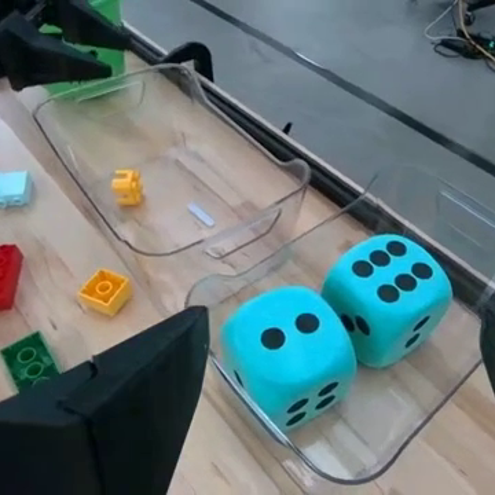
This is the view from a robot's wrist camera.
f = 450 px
How close are the fingertips to the green brick near (32, 366), distance-wise? Measure in millimeters. Use a full sentence. -> From the end effector fingertips to the green brick near (32, 366) it is 339 mm.
Does the yellow block near (105, 293) lie closer than 500 mm to the tips of the claw? -> yes
